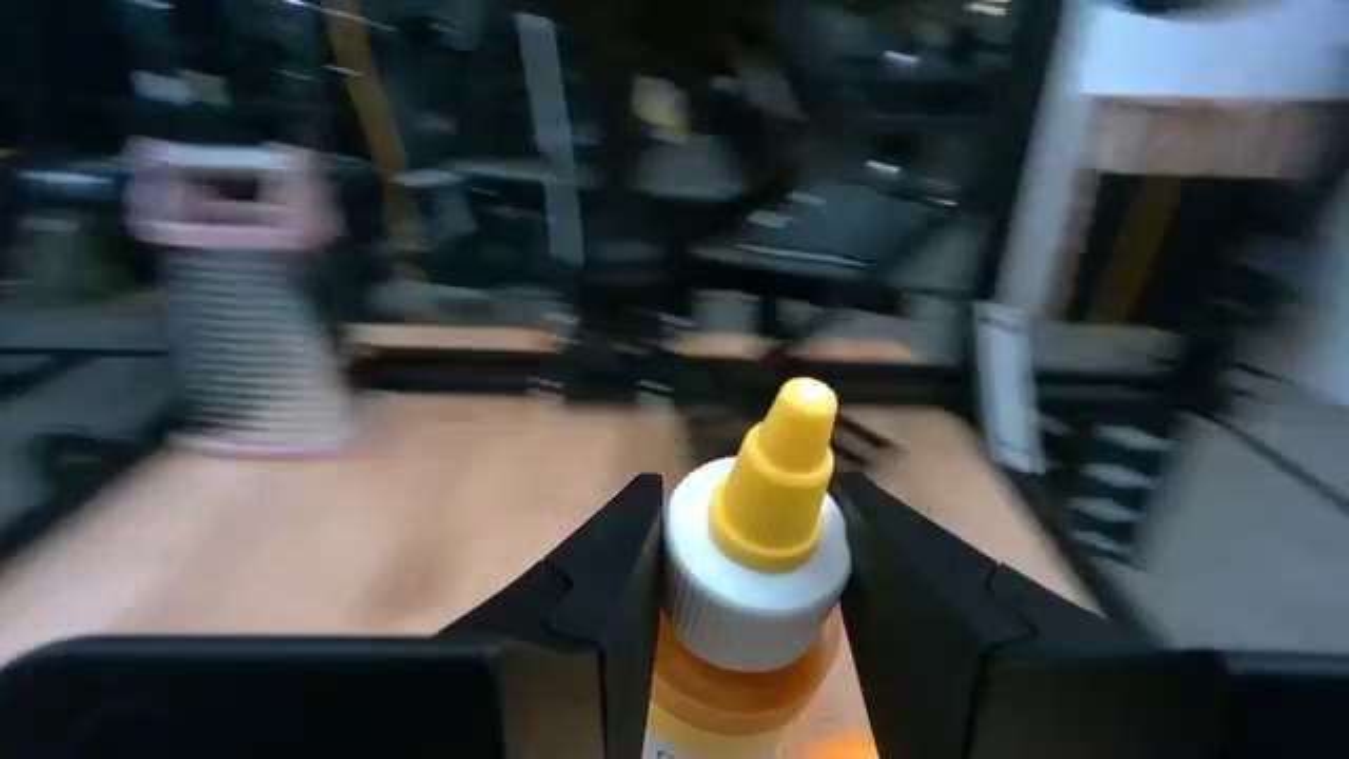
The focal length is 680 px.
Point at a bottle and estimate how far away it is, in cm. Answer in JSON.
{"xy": [755, 540], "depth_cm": 8.6}
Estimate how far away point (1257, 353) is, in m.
0.662
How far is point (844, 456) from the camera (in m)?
0.562
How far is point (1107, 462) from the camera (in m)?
0.704
